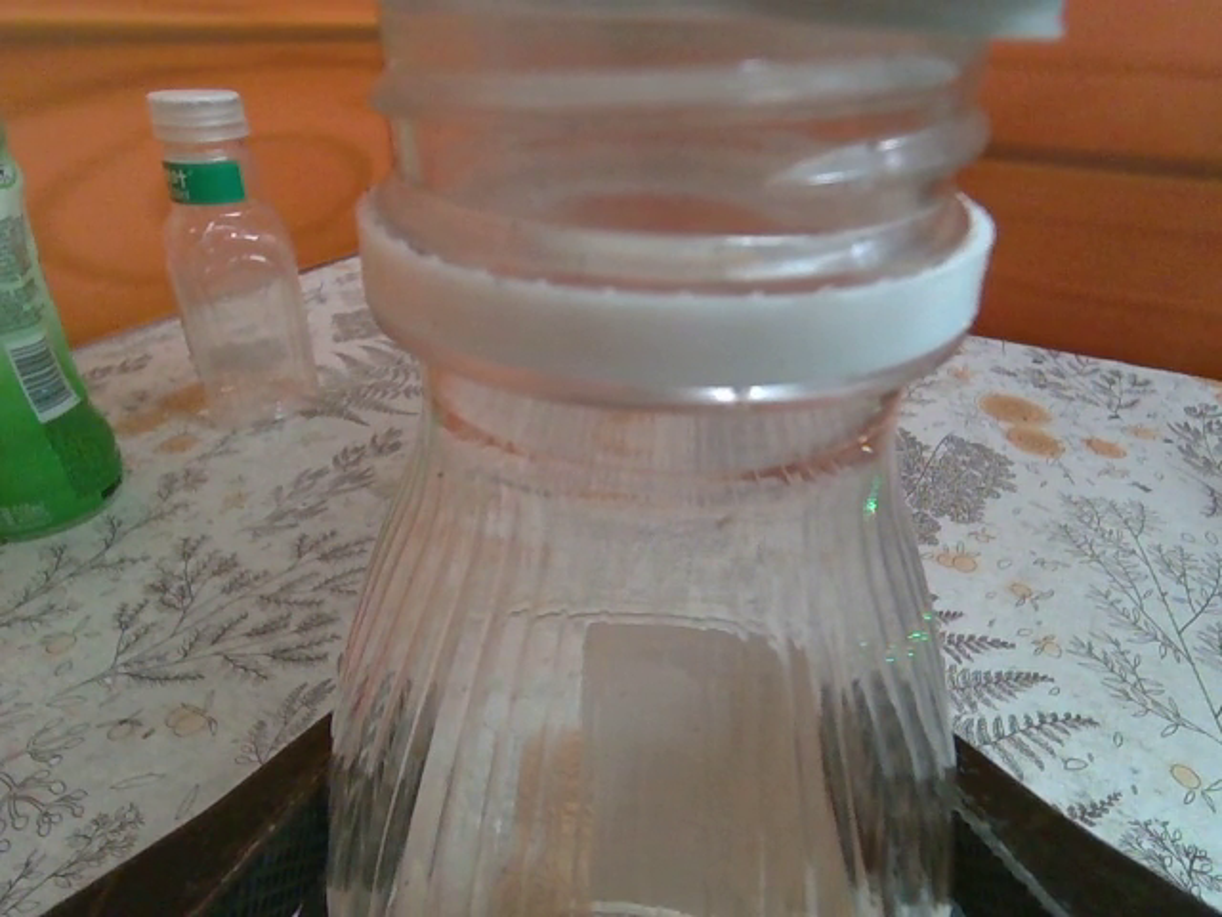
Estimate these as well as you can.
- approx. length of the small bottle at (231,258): 16.2cm
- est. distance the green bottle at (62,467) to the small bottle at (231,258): 12.3cm
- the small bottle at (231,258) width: 5.8cm
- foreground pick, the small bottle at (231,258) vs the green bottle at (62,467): the green bottle
